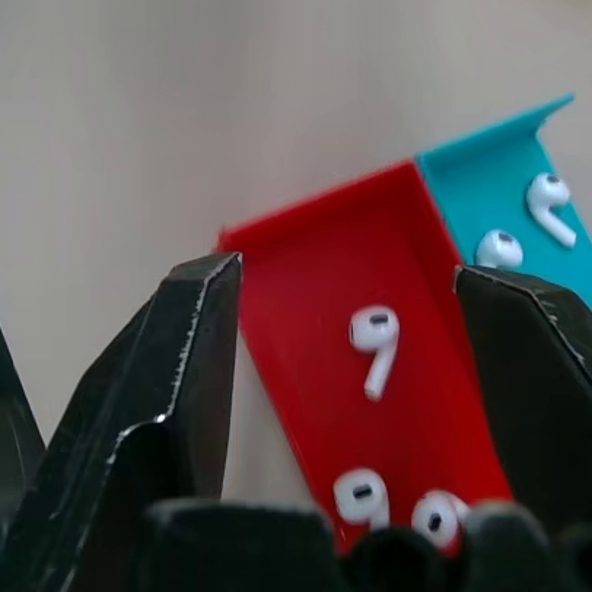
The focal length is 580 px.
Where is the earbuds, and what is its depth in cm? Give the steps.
Pixel: (376, 344)
Edges: (374, 305), (374, 398)
Size in the image = 398 - 305 = 93 px
Physical size ≈ 3.1 cm
Depth = focal length × physical size / size in the image = 580 × 3.1 / 93 = 19.3 cm
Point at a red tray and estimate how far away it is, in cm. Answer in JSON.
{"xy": [376, 271], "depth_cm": 20.3}
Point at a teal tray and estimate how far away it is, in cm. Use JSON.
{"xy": [551, 255], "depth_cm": 21.3}
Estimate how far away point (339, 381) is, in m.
0.194
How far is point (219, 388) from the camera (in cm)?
7.9
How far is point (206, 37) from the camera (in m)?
0.216
